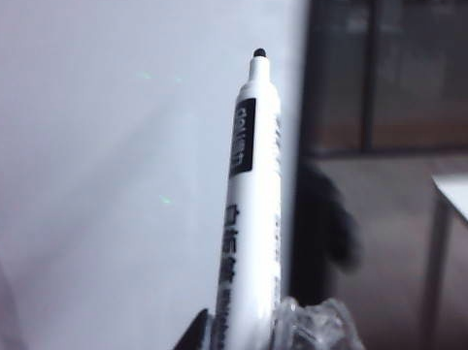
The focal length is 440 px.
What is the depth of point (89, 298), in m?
0.33
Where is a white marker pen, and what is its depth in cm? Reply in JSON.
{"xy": [250, 271], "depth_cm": 9.6}
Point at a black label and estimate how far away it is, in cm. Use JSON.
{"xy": [241, 157], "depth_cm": 11.7}
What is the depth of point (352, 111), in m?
2.97
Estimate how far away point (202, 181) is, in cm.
31.4
